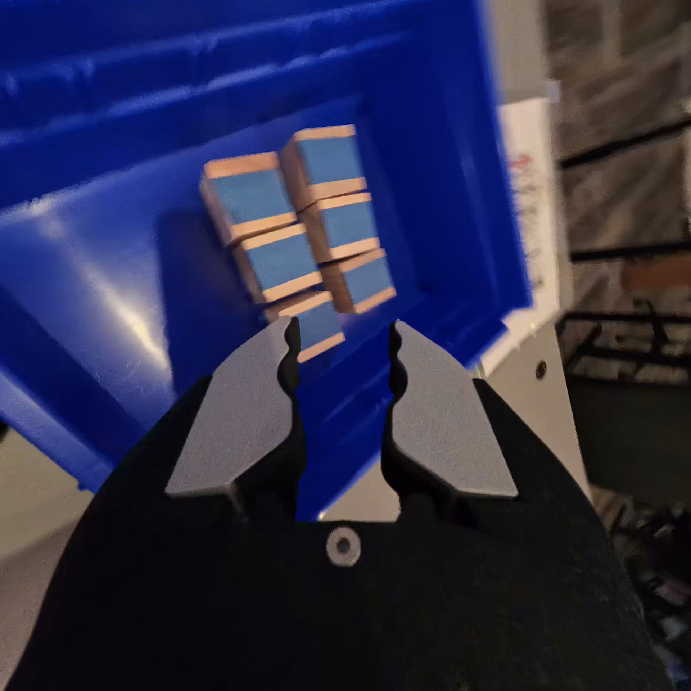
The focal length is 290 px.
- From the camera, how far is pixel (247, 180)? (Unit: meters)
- ~0.165m.
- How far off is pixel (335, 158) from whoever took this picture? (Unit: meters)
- ~0.189m.
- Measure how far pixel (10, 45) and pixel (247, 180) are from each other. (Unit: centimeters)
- ~9.1cm.
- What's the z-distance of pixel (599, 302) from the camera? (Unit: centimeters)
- ~213.1cm.
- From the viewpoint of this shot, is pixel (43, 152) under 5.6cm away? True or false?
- False.
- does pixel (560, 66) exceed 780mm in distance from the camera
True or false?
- True.
